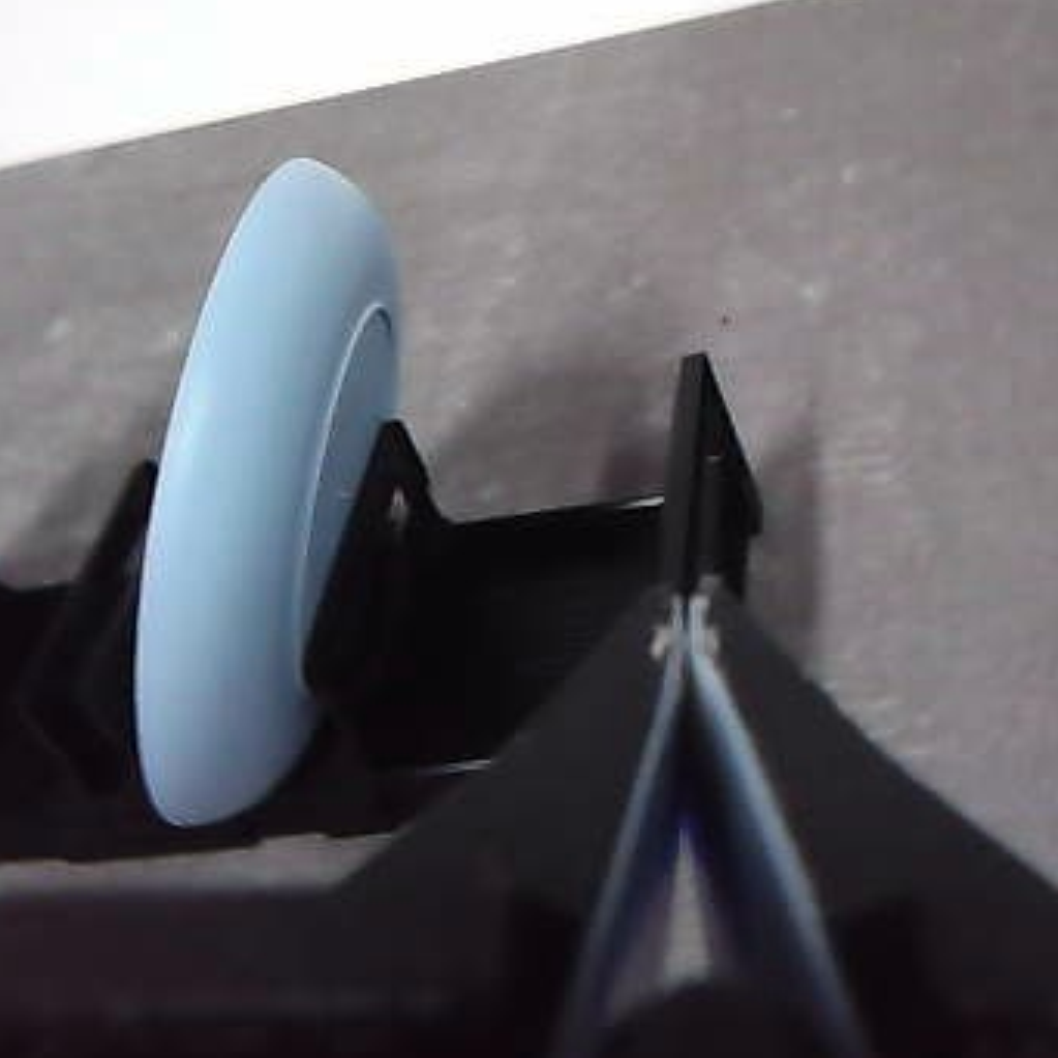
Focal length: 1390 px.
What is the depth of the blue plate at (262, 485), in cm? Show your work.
True size: about 18.1 cm
Edge pixels: (176, 824), (344, 179)
Size in pixels = sqrt((344 - 176)^2 + (824 - 179)^2) = 667 px
Distance from the camera = focal length * true size / size in pixels = 1390 * 18.1 / 667 = 37.7 cm
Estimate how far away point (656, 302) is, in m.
0.614
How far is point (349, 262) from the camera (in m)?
0.390
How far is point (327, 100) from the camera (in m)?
0.860
